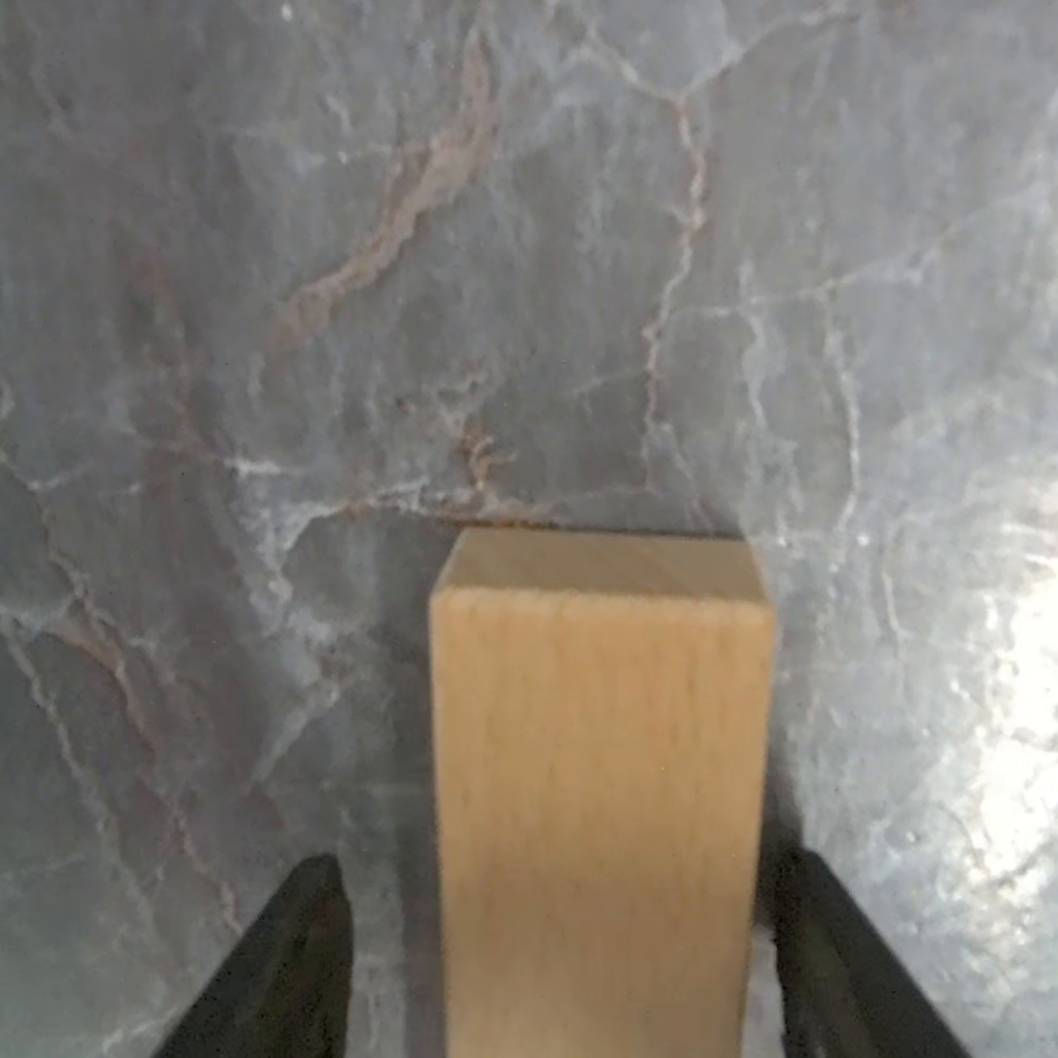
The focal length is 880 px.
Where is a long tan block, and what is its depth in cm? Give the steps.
Pixel: (601, 641)
Endpoints: (442, 881), (754, 881)
Size in the image = 754 - 442 = 312 px
Actual size ~ 2.9 cm
Depth = focal length * actual size / size in the image = 880 * 2.9 / 312 = 8.2 cm
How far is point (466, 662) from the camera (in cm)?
7.7
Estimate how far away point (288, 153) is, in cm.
8.1
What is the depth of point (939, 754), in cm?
9.3
